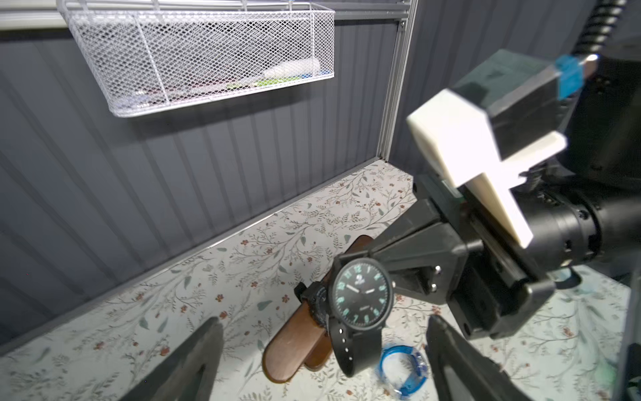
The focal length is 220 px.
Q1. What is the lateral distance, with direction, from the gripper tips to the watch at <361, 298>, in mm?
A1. Right 24 mm

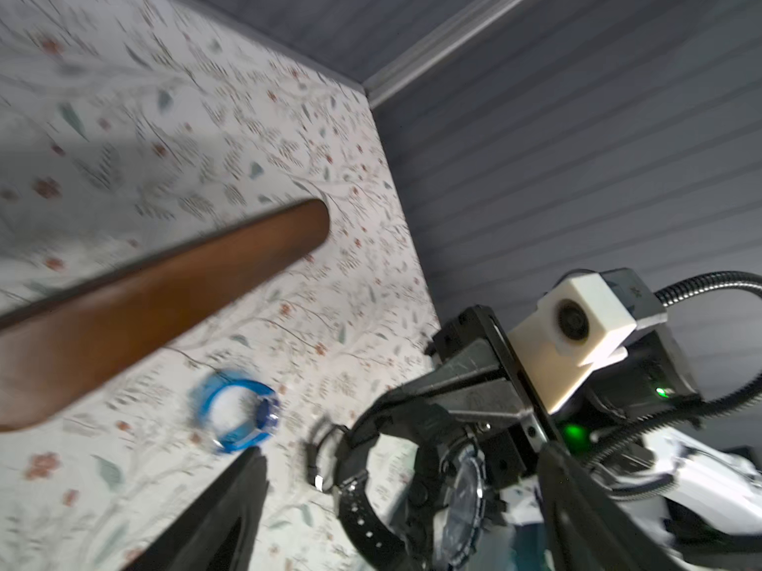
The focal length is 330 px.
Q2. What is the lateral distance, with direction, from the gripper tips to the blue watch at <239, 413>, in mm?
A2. Left 166 mm

